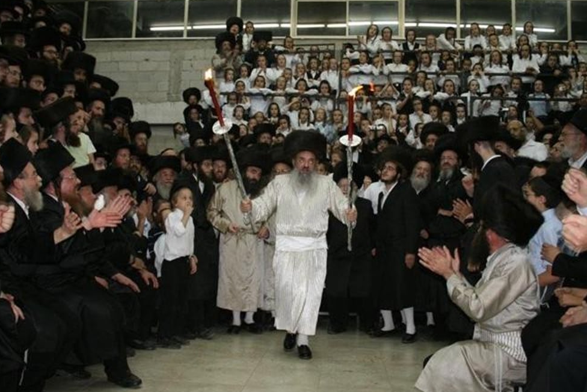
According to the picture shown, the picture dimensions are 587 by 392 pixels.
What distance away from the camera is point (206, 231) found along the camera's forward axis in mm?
7972

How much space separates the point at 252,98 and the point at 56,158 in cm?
870

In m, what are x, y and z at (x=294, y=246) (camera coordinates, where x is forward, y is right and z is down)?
(6.86, 0.01, 0.52)

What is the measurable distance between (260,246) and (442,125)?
144 inches

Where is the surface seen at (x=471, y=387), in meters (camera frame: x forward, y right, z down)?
(4.44, 1.17, 1.26)

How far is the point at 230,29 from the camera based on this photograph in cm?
1534

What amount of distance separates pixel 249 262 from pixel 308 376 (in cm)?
255

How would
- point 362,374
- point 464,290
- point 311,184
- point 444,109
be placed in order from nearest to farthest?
point 464,290, point 362,374, point 311,184, point 444,109

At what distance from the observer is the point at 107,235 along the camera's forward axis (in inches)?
239

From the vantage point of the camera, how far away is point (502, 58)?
14.9 meters

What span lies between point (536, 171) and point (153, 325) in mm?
4535

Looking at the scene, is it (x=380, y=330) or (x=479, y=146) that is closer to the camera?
(x=479, y=146)

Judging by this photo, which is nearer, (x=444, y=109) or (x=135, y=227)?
(x=135, y=227)

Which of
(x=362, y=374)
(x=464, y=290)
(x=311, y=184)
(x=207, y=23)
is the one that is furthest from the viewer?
(x=207, y=23)

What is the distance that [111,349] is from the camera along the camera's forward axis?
4987 mm

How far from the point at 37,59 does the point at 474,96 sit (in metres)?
7.92

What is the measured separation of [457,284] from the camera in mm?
4482

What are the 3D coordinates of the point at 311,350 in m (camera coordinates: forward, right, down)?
(6.96, 0.19, 1.60)

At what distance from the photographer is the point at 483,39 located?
1636 cm

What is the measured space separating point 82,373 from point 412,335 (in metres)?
3.88

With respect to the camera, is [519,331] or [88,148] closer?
[519,331]

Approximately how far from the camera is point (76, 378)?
5.45 metres

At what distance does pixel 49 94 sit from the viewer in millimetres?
8262
